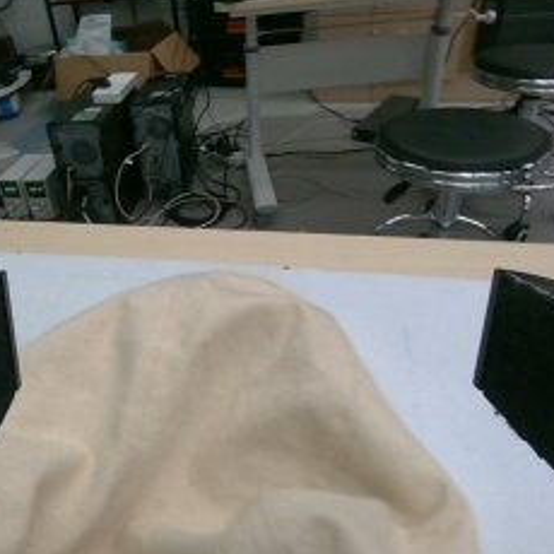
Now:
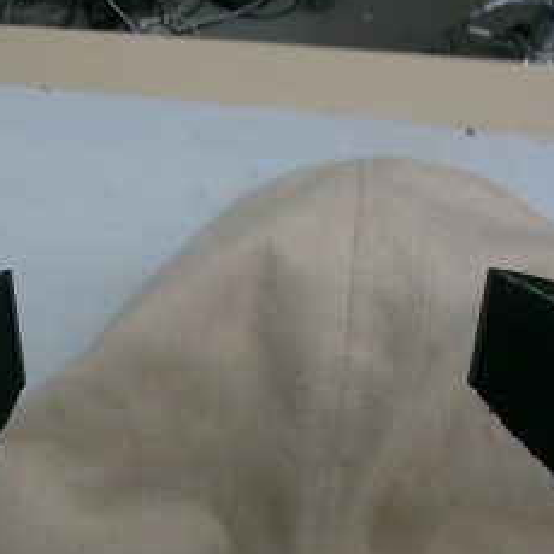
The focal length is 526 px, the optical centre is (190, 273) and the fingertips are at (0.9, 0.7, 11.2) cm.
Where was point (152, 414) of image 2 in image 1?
[53, 382]
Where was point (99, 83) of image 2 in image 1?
[57, 249]
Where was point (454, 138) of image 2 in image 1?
[275, 271]
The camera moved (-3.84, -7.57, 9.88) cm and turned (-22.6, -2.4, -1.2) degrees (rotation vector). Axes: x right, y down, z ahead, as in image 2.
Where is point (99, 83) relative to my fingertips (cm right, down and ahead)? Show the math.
Match in image 1: (57, 249)
Lens distortion: small
With the camera's turn undone = (57, 249) rotated by (22.6, 2.4, 1.2) degrees = (71, 24)
Shift in y = 24 − 83 = -59 px
Pixels from centre = 24 − 273 = -249 px
Depth = (focal length × move down − pixels from centre × move ahead) ÷ shift = (526 × (-7.57) − (-249) × 9.88) ÷ (-59) = (-3981.82 − (-2460.12)) ÷ (-59) = -1521.7 ÷ (-59) = 25.8 cm
Right of the camera = (x − centre x) × depth ÷ focal length = (99 − 190) × 25.8 ÷ 526 = -4.5 cm
Down from the camera = (y − centre y) × depth ÷ focal length = (83 − 273) × 25.8 ÷ 526 = -9.3 cm
From the fingertips = (right, down, depth) − fingertips = (-4.5, -9.3, 25.8) − (0.9, 0.7, 11.2) = (-5.4, -10.0, 14.6) cm
If I closed now, would that point be between the fingertips? no
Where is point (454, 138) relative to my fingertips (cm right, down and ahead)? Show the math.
Match in image 1: (275, 271)
Lens distortion: small
With the camera's turn undone = (275, 271) rotated by (22.6, 2.4, 1.2) degrees = (309, 53)
Shift in x = 309 − 454 = -145 px
Pixels from centre = 309 − 190 = 119 px
Depth = (focal length × move right − pixels from centre × move ahead) ÷ shift = (526 × (-3.84) − 119 × 9.88) ÷ (-145) = (-2019.84 − 1175.72) ÷ (-145) = -3195.56 ÷ (-145) = 22.0 cm
Right of the camera = (x − centre x) × depth ÷ focal length = (454 − 190) × 22.0 ÷ 526 = 11.0 cm
Down from the camera = (y − centre y) × depth ÷ focal length = (138 − 273) × 22.0 ÷ 526 = -5.6 cm
From the fingertips = (right, down, depth) − fingertips = (11.0, -5.6, 22.0) − (0.9, 0.7, 11.2) = (10.1, -6.3, 10.8) cm
If I closed now, would that point be between the fingertips? no
